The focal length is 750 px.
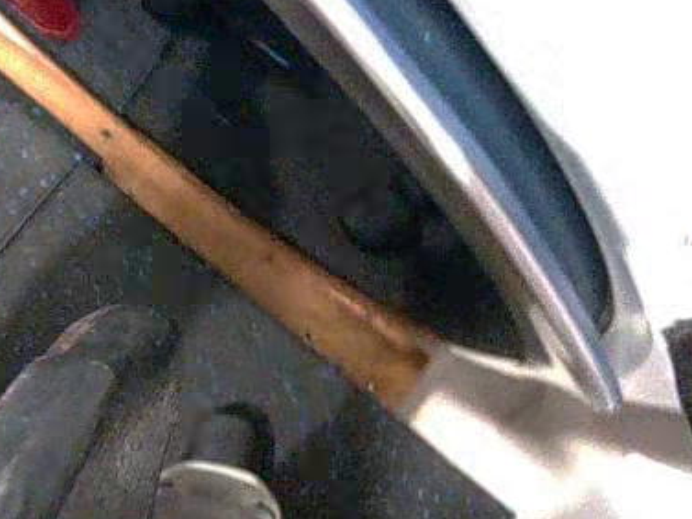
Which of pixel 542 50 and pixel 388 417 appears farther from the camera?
pixel 388 417

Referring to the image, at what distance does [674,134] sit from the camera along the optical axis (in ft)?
0.475

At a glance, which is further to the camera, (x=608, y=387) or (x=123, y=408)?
(x=608, y=387)

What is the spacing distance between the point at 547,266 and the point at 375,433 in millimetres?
501

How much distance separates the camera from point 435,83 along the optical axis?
0.146 metres

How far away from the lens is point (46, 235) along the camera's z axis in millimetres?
622

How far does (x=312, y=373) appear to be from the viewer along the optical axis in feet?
2.102

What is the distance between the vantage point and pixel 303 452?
0.634 metres

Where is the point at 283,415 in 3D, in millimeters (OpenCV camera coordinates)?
(-54, 135, 634)

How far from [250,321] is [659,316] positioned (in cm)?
46.1

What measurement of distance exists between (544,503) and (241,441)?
0.281 meters

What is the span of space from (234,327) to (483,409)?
283 mm

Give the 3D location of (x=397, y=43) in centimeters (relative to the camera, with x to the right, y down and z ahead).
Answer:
(1.0, -4.1, 14.3)

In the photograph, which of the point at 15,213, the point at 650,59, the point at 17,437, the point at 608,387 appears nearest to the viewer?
the point at 17,437

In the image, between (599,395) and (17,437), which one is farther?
(599,395)

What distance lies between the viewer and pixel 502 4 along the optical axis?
145 millimetres

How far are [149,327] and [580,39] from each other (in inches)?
3.82

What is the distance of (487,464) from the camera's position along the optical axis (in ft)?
2.440

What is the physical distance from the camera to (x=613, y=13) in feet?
0.422

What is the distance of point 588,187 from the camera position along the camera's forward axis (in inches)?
7.04

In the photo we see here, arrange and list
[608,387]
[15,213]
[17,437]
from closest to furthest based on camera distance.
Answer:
[17,437] < [608,387] < [15,213]

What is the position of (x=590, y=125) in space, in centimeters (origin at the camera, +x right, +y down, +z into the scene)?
(5.1, -2.8, 15.9)

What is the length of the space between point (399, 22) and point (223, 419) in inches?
20.45
